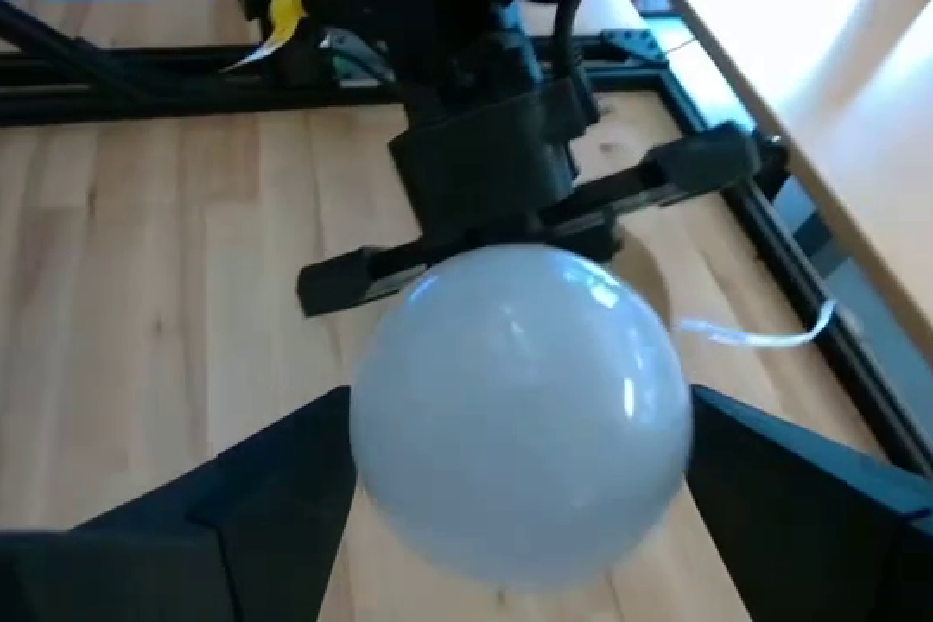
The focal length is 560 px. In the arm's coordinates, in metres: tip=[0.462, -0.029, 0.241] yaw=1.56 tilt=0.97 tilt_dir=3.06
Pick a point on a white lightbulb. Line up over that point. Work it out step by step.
White lightbulb: pixel (510, 424)
Going straight down, the gripper lands at: (524, 409)
Offset right in the picture ≈ -0.006 m
Offset up in the picture ≈ -0.011 m
Picture right, in the arm's axes = (cos(yaw), sin(yaw)) = (cos(1.56), sin(1.56)) = (0.011, 1.000)
Picture up, in the arm's axes = (-sin(yaw), cos(yaw)) = (-1.000, 0.011)
Move = offset right · picture right + offset up · picture up = -0.006 · (0.011, 1.000) + (-0.011) · (-1.000, 0.011) = (0.011, -0.006) m
Target = tip + move = (0.462, -0.029) + (0.011, -0.006) = (0.473, -0.035) m
Distance to move = √(0.011² + (-0.006)²) = 0.013 m
Lined up already (within 0.02 m)? 0.013 < 0.02, so yes
